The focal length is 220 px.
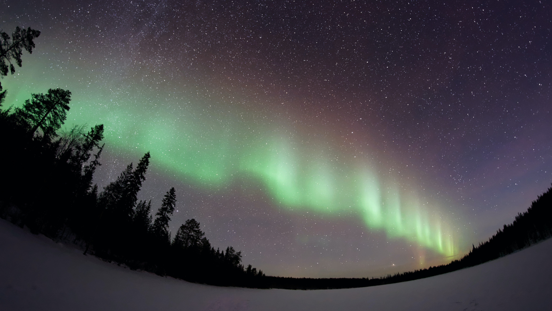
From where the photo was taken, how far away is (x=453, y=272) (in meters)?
28.4

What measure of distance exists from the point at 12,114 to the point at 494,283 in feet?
186

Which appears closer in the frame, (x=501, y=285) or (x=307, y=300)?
(x=501, y=285)

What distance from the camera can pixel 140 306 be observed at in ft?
49.6

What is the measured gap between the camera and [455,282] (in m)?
17.1

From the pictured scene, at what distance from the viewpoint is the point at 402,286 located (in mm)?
24344

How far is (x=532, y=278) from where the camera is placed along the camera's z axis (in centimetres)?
1107

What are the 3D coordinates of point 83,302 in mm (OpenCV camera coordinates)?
(-9907, 7570, 11445)

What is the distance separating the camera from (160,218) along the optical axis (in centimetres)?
4394

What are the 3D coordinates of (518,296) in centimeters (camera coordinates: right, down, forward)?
(1054, 609, 963)

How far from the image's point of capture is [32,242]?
50.4 feet

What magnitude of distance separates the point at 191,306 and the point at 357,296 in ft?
49.5

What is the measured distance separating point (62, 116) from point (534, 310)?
49068mm

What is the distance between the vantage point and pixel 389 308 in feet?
47.3

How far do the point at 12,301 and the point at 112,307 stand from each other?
6036mm

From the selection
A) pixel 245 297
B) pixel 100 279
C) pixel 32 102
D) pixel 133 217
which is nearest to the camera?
pixel 100 279

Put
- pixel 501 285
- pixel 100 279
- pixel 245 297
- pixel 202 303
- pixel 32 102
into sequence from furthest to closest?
pixel 32 102, pixel 245 297, pixel 202 303, pixel 100 279, pixel 501 285

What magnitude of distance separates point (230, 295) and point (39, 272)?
22068 mm

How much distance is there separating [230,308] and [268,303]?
14.3 feet

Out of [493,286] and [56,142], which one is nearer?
[493,286]

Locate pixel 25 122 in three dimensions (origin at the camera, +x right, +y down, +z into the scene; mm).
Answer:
(-36122, -4768, 31938)

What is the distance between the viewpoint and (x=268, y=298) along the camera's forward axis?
25516 millimetres

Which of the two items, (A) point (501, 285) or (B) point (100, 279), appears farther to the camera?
(B) point (100, 279)
